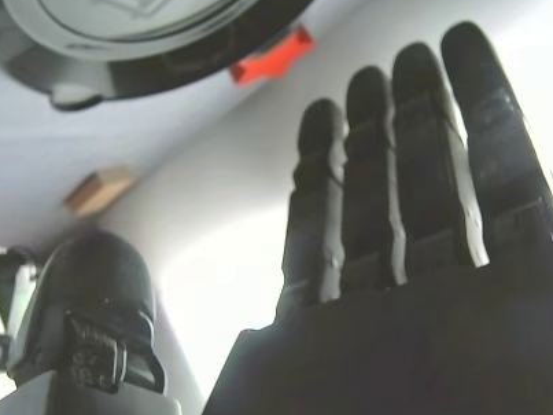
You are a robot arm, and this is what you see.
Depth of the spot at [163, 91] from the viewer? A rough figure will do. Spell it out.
twenty-six centimetres

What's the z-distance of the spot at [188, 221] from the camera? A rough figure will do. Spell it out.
forty-seven centimetres

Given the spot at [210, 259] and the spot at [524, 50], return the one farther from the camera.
the spot at [210, 259]

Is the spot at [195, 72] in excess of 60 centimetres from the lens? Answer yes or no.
no

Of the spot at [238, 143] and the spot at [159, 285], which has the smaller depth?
the spot at [238, 143]

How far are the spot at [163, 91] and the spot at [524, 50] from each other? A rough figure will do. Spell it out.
twenty-four centimetres

